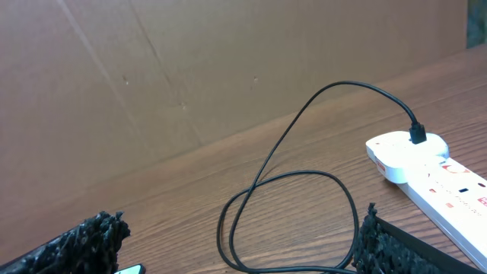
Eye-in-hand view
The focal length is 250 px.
The camera sees the black connector at (416, 130) at a depth of 11 inches.
Laterally, the black connector at (416, 130) lies away from the gripper tips by 8 inches right.
